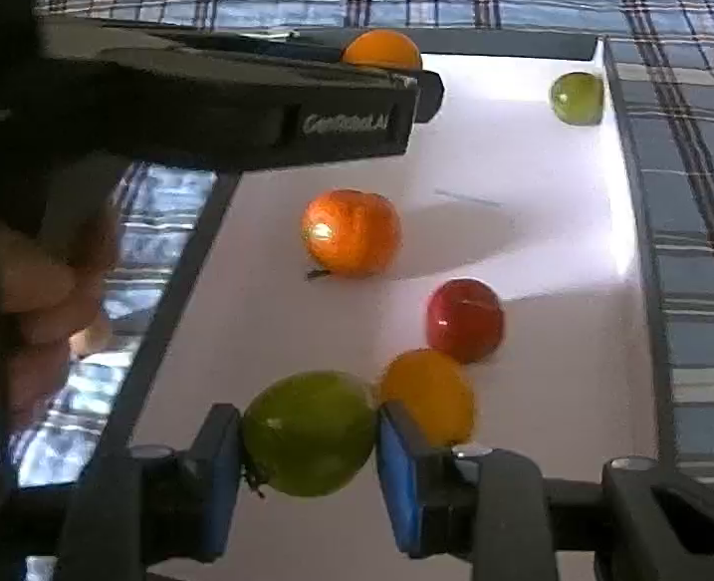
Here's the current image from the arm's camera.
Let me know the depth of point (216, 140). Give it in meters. Roughly 0.150 m.
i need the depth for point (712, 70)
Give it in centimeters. The depth is 39.5 cm.
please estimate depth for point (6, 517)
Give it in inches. Around 3.0 in.
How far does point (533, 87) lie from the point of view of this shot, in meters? It's 0.378 m away.
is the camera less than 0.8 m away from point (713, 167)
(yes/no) Yes.
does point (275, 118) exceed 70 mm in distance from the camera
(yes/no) Yes.
